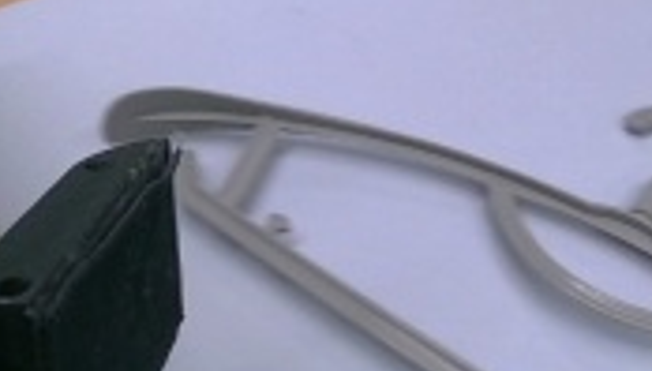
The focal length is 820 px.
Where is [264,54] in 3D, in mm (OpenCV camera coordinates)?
(-30, -66, 407)

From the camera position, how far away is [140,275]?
3.39 inches

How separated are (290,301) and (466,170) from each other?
0.310 ft

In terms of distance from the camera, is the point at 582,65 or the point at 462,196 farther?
the point at 582,65

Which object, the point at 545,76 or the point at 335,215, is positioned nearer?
the point at 335,215

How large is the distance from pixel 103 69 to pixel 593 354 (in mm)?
262

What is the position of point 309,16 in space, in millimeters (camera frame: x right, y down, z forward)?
(-8, -90, 429)

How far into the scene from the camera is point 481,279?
315 mm

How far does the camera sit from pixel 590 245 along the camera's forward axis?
322 mm

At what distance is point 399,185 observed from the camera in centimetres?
34.9

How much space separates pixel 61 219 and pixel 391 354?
0.23 metres

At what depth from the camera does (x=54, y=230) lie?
0.257ft

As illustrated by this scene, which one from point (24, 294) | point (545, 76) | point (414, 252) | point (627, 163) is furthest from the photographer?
point (545, 76)

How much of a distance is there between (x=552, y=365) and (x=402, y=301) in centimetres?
5.9

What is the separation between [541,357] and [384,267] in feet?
0.22

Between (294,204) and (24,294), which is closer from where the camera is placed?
(24,294)

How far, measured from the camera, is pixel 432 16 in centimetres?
42.7

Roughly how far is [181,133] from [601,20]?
8.93 inches

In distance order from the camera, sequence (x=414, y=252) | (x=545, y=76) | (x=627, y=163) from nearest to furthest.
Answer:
1. (x=414, y=252)
2. (x=627, y=163)
3. (x=545, y=76)

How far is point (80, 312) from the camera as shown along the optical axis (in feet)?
0.24

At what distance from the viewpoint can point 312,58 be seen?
15.95 inches

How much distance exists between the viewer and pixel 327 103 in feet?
1.25

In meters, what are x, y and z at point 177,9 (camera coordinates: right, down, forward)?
(-0.078, -0.094, 0.434)
